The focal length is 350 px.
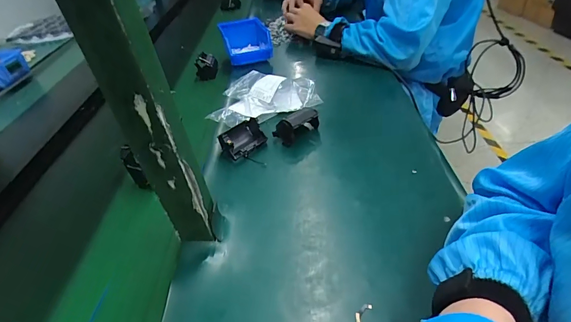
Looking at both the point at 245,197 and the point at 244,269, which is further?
the point at 245,197

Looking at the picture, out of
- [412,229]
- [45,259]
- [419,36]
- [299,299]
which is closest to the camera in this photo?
[299,299]

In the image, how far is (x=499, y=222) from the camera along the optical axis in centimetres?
26.8

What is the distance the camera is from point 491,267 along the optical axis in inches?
9.70

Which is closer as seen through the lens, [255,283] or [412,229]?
[255,283]

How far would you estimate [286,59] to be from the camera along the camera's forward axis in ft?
2.903

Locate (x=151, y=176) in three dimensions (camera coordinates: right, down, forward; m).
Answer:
(-0.135, 0.016, 0.351)

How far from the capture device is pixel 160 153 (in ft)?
1.089

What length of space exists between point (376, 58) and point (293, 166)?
363 millimetres

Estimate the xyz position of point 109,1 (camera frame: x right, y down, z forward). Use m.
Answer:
(-0.126, -0.114, 0.249)

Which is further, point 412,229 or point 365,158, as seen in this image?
point 365,158

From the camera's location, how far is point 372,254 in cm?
39.2

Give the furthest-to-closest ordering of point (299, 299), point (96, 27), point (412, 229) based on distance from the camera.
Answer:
point (412, 229)
point (299, 299)
point (96, 27)

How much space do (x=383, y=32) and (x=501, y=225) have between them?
0.567m

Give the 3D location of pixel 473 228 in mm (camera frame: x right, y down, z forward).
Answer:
(154, 55, 284)

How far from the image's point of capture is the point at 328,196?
0.473 m

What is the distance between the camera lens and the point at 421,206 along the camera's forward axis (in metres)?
0.444

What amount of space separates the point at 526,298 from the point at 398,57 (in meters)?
0.592

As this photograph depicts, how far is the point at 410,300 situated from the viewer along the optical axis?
13.35 inches

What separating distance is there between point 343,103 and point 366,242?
47.0cm

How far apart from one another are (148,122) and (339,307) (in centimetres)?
25.4

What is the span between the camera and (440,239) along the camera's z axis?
39.0 cm

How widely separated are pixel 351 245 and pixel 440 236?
10.1cm
